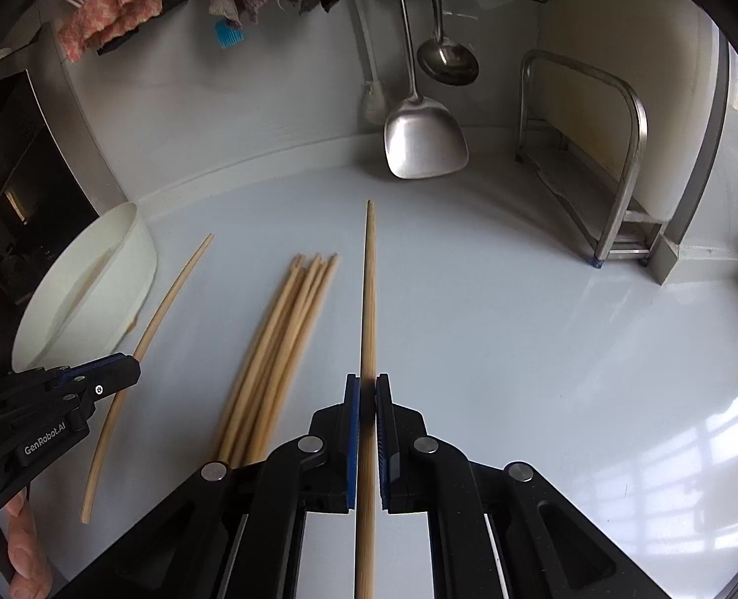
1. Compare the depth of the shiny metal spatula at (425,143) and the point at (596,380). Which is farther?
shiny metal spatula at (425,143)
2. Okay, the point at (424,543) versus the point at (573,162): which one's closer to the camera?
point at (424,543)
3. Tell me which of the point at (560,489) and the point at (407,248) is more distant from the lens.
point at (407,248)
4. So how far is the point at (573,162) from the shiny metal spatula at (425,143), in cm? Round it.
20
